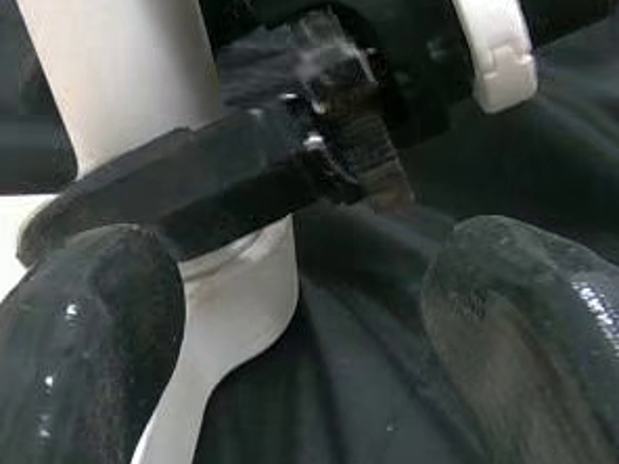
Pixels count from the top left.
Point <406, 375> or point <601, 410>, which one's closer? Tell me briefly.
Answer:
Going with point <601, 410>.
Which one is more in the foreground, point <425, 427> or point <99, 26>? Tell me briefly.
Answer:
Point <99, 26>, by the look of it.
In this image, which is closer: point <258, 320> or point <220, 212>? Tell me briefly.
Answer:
It looks like point <220, 212> is nearer.
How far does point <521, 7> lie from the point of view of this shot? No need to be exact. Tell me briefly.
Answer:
I'd say 156 mm.
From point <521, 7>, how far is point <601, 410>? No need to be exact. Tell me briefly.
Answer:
They're about 106 mm apart.
